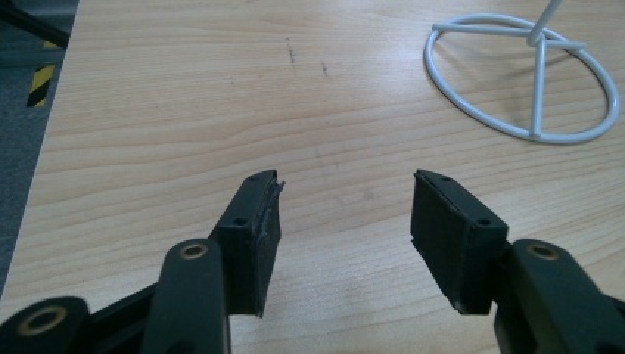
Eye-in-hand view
Out of the spot at pixel <565, 34> and the spot at pixel <428, 196>, which one is the farther away? the spot at pixel <565, 34>
Estimate how far from the lens the spot at pixel <98, 171> is. 0.167m
Which one is more distant from the lens: the spot at pixel <559, 177> or the spot at pixel <34, 136>? the spot at pixel <34, 136>
Say how far the spot at pixel <179, 161> is from the spot at pixel <559, 177>. 0.218m
What's the range from the camera to the spot at pixel <179, 161>? 0.174m
Work out how far the spot at pixel <496, 19> is from the camera's viewpoint. 0.267m
Let me check the distance from the spot at pixel <565, 34> to the spot at pixel <428, 196>. 0.283m
If I drew a straight line from the spot at pixel <98, 171> to the spot at pixel <496, 19>, how long would it be? 0.314m
